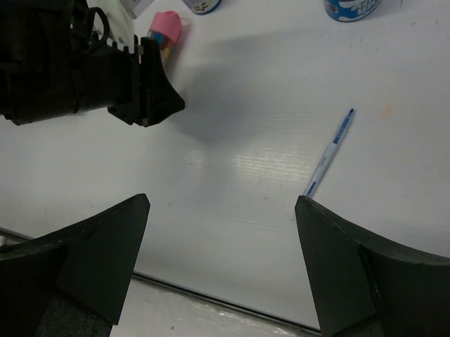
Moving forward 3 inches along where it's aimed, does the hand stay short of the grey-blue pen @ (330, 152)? Yep.
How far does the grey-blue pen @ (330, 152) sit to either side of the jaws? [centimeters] Right by 11.8 centimeters.
